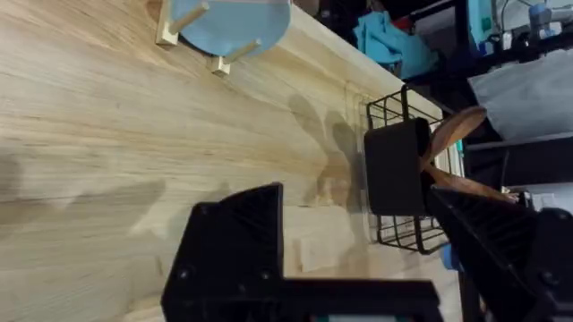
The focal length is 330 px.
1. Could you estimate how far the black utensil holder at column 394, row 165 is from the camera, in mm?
507 millimetres
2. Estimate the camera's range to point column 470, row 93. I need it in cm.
178.6 centimetres
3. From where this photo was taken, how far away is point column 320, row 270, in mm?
476 millimetres
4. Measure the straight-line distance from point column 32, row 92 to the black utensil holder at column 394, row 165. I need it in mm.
449 millimetres
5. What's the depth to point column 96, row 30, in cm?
28.4 centimetres
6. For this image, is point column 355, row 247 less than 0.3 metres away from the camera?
No
